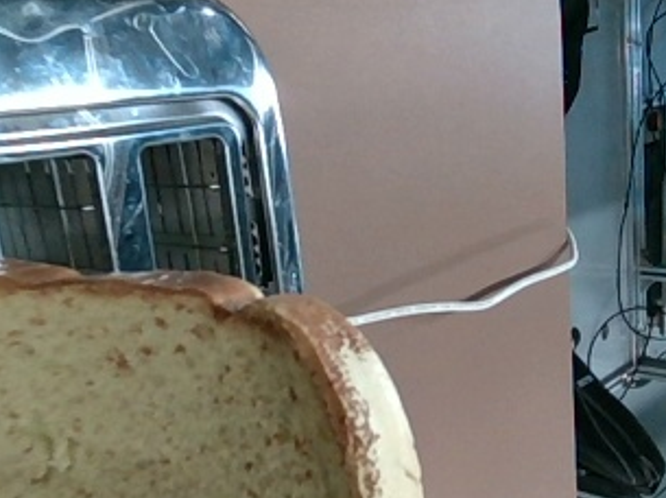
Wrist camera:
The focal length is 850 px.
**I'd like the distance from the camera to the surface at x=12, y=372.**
21.3 cm.

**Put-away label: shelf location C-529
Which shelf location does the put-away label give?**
The label gives shelf location C-529.

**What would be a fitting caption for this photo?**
A slice of speckled bread in front of a shiny metal toaster.

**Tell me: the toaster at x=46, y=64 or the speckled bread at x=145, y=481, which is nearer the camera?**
The speckled bread.

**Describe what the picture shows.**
A slice of bread with a brown crust is close to the camera beside a chrome toaster on a brownish surface, with a white cord running over the edge and dark cables in the background.

